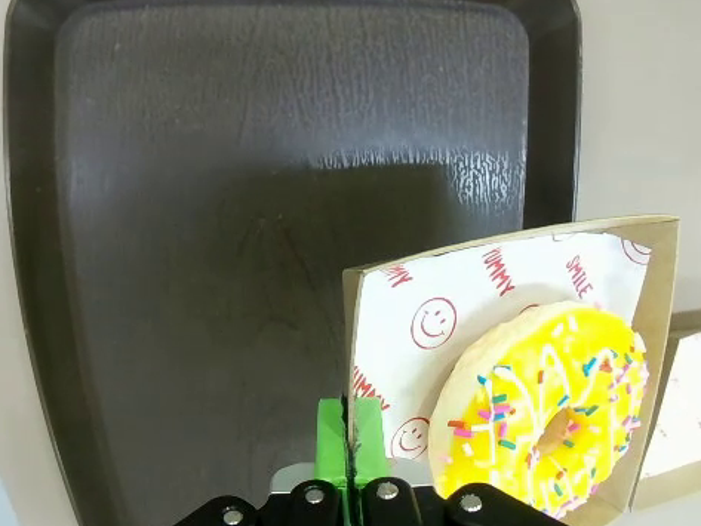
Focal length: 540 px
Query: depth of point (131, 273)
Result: 0.269 m, roughly.
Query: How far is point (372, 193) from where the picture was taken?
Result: It's roughly 0.276 m from the lens.
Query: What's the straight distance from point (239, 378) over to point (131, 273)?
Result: It's about 0.083 m.
